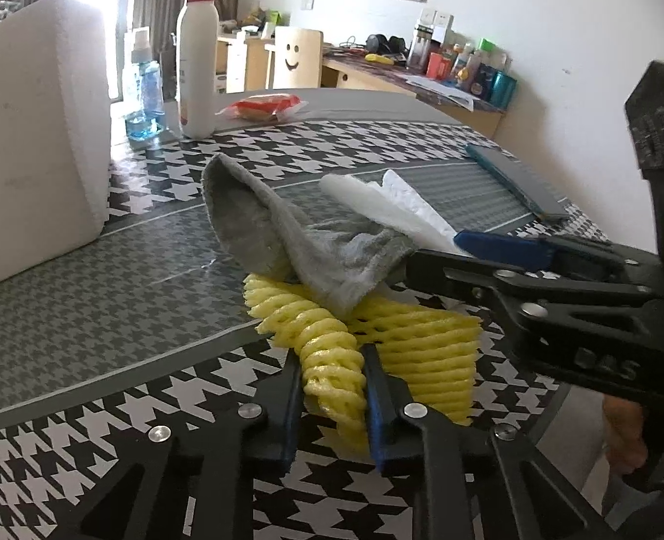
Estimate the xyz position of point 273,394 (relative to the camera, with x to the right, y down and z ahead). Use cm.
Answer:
(-1.8, 3.8, 8.6)

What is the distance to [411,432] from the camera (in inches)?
2.74

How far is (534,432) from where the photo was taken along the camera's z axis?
116 mm

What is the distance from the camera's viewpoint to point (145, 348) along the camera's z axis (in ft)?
0.387

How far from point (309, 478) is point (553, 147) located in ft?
3.981

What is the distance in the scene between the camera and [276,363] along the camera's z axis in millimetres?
128

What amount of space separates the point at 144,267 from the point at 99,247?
0.045m

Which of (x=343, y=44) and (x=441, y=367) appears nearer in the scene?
(x=441, y=367)

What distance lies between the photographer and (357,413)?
0.287ft

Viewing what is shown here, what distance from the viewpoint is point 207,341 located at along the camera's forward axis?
12.9 cm

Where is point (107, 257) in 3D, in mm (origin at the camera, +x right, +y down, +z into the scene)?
(-139, -9, 149)

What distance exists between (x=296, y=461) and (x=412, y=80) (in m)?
0.982

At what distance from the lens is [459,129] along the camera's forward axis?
0.456 meters

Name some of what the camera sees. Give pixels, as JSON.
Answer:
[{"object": "yellow foam net", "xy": [382, 343]}]

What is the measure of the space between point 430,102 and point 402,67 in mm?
589

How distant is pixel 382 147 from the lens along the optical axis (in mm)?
311

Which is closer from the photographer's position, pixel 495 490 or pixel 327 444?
pixel 495 490
